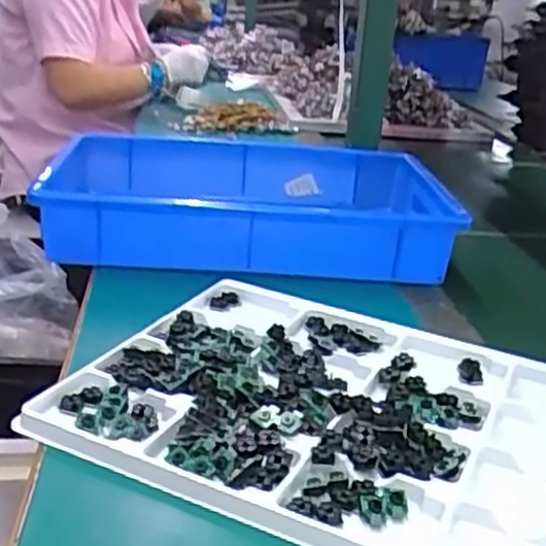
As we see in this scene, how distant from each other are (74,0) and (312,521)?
127.4 centimetres

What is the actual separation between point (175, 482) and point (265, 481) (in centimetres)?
5.3

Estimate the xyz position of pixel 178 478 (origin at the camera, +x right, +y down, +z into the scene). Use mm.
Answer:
(-55, 120, 434)

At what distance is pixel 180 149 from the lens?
0.992 metres

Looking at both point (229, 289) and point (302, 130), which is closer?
point (229, 289)

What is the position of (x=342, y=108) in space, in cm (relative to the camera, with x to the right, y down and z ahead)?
(14.2, -33.5, 158.1)

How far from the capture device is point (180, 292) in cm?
79.4

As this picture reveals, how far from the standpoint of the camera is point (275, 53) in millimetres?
2081

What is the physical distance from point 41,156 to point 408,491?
1.247 metres

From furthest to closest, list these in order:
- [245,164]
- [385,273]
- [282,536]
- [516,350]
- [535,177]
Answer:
[535,177] > [245,164] > [385,273] > [516,350] > [282,536]

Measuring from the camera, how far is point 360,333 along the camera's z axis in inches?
25.18

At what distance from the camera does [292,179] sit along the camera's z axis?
38.38 inches

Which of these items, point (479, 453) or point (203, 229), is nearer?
point (479, 453)

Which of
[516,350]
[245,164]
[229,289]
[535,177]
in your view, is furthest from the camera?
[535,177]

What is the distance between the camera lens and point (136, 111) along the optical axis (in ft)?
5.079

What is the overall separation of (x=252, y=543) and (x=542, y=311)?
435 millimetres

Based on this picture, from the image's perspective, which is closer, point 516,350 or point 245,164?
point 516,350

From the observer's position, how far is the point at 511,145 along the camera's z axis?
5.236 feet

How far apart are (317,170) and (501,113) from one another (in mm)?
967

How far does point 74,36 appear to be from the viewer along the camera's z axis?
1.412 meters

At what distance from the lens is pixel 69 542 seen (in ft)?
1.443

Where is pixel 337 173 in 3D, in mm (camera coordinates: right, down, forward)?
(86, -133, 1033)

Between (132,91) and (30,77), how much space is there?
19.8 centimetres
